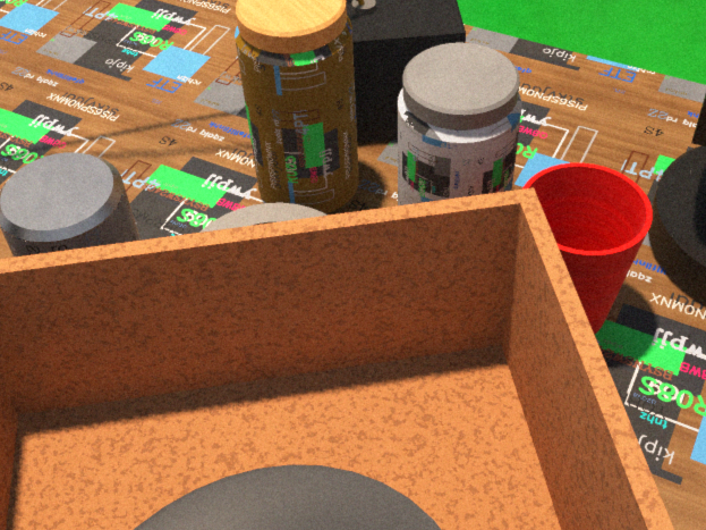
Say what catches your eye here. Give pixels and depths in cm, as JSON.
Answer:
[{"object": "cup", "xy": [594, 224], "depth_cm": 54.3}, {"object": "jar", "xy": [299, 90], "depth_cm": 54.0}]

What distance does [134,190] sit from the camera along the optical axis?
0.651 m

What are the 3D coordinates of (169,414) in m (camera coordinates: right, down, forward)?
(-0.104, 0.084, 0.522)

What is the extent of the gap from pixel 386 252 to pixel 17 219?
186 millimetres

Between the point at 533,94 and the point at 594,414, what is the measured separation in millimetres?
372

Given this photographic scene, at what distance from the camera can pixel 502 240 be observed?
18.77 inches

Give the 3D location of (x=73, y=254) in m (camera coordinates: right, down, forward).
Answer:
(-0.136, -0.005, 0.447)

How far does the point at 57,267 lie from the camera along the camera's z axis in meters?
0.443

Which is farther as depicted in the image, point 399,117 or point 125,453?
point 399,117

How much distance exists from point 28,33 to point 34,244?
0.396 metres

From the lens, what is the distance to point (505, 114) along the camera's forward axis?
528 millimetres

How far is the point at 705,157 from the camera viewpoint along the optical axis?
1.967 feet

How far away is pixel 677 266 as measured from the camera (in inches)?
22.20

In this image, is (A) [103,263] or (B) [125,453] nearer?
(A) [103,263]

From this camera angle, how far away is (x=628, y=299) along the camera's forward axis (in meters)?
0.569

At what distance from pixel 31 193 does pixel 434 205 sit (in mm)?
207

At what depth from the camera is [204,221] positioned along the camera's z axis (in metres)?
0.627
